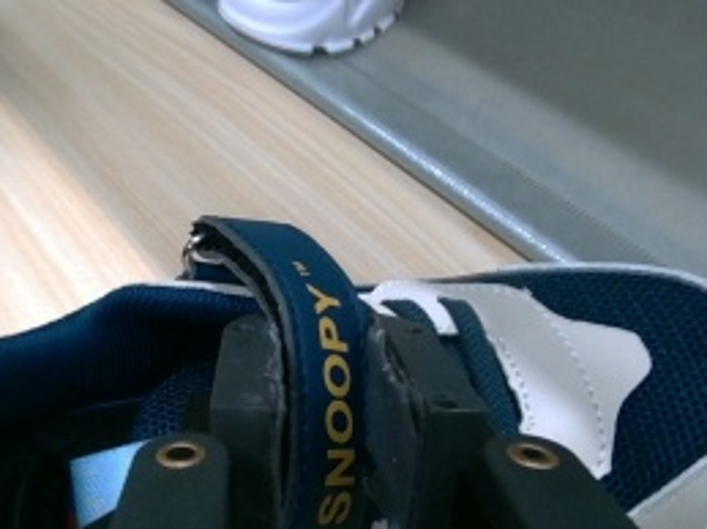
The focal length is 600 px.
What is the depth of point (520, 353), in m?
0.120
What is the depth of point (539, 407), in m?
0.110
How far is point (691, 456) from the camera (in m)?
0.105
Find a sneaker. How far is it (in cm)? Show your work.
Position in the image: (339, 34)
Edge pixels: (236, 27), (386, 27)
Span in the image = 386 − 236 = 150 px
True span ≈ 7.1 cm
Distance = focal length × true span / span in the image = 600 × 7.1 / 150 = 28.4 cm
